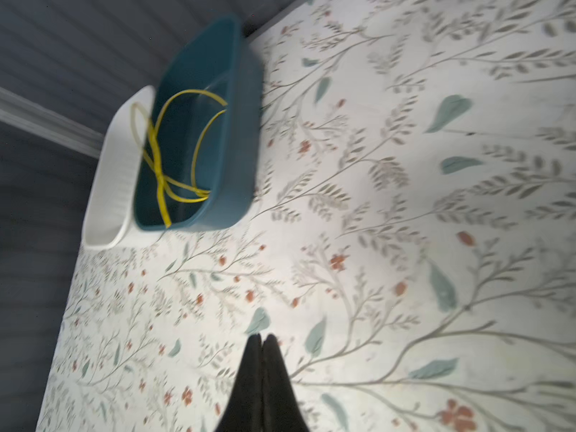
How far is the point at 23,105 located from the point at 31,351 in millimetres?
523

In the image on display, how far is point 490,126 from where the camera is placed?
175mm

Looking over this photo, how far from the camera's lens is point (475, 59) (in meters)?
0.189

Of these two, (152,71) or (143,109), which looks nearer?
(143,109)

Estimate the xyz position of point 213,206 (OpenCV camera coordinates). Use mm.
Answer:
(-70, -8, 217)

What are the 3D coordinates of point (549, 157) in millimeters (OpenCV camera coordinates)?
(150, -32, 157)

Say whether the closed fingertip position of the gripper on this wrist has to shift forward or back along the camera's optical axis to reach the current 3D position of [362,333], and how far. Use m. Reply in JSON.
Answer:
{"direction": "forward", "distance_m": 0.090}

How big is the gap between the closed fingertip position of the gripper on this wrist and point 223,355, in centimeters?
18.1

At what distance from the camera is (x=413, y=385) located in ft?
0.536

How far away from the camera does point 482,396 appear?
0.485 ft

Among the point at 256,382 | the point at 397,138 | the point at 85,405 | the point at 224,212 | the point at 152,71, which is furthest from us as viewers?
the point at 152,71

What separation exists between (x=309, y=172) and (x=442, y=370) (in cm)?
16.8

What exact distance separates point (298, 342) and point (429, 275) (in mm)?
111

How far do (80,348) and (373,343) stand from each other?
20.47 inches

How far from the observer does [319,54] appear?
0.270 m

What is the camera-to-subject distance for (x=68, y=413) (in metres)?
0.383

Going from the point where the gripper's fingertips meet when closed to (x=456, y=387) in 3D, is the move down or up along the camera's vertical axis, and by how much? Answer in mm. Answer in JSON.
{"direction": "down", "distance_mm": 44}

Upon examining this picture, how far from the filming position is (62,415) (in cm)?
39.3

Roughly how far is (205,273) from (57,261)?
1.726 feet

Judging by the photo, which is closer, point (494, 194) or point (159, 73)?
point (494, 194)

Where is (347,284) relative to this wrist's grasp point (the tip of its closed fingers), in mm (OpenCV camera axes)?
(56, 2, 104)

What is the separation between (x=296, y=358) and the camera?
205 millimetres

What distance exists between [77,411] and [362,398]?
480 mm

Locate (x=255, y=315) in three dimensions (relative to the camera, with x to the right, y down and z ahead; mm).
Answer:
(-34, 90, 236)

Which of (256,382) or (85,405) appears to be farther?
(85,405)

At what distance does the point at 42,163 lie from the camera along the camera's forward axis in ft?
1.742

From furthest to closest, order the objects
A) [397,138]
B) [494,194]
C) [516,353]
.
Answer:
[397,138], [494,194], [516,353]
